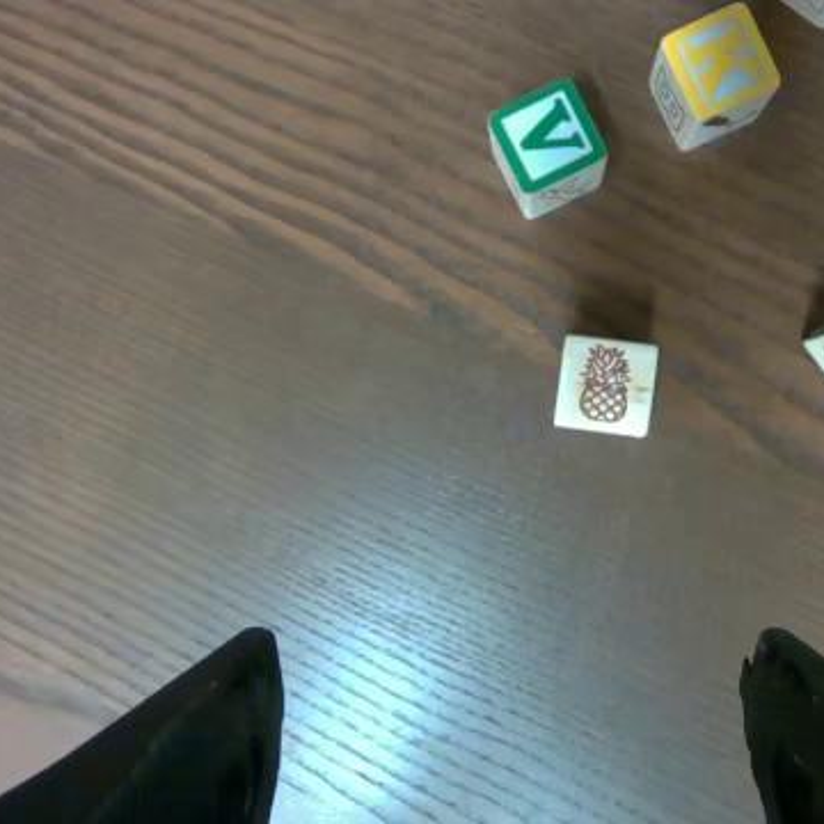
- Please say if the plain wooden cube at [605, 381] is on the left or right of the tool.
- Right.
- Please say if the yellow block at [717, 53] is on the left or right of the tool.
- Right.
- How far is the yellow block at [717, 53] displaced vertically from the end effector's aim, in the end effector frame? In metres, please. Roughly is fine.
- Up: 0.07 metres.
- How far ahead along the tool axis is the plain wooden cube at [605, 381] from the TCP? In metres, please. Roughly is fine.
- 0.15 metres.
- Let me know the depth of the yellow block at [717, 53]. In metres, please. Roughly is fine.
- 0.24 metres.
